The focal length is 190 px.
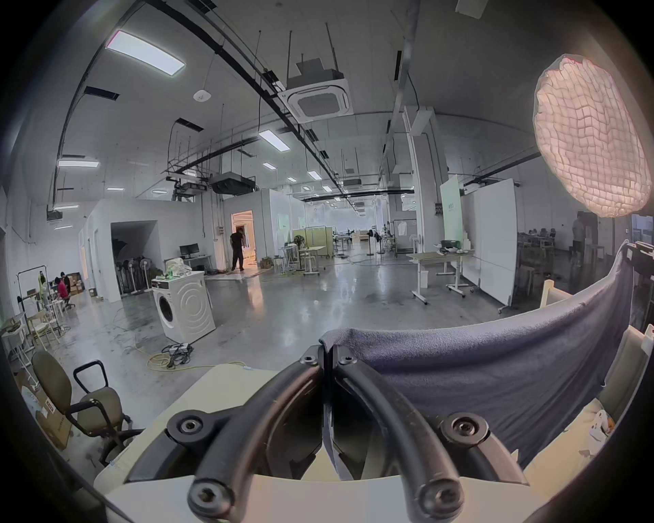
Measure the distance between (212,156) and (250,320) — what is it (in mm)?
4500

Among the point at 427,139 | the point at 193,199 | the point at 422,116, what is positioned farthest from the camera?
the point at 193,199

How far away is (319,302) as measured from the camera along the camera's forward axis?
3.35m

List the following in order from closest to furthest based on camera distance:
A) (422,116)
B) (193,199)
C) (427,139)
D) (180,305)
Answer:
(180,305) → (422,116) → (427,139) → (193,199)

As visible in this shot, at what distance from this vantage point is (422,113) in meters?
2.80

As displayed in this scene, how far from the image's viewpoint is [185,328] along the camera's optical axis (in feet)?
6.06

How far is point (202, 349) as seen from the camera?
72.51 inches

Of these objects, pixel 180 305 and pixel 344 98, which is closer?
pixel 180 305

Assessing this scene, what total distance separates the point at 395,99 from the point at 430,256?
3.75 metres

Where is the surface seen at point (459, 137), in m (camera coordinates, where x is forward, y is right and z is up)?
(4.954, 4.772, 4.518)

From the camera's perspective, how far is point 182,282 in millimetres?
1886

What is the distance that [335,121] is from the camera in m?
5.35

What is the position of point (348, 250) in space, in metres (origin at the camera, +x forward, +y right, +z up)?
(7.188, 0.812, 0.442)

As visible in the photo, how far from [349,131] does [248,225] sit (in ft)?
16.96

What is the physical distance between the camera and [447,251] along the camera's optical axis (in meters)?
2.85

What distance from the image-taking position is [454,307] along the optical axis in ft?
7.97

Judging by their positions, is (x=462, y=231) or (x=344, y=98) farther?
(x=462, y=231)

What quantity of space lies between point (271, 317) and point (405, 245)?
212.87 inches

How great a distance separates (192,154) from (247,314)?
19.354 feet

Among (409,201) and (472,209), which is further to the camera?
(409,201)

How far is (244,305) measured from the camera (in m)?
3.42

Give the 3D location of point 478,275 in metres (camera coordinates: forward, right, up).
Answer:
(2.856, 2.758, -0.250)

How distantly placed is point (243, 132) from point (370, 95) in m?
3.72
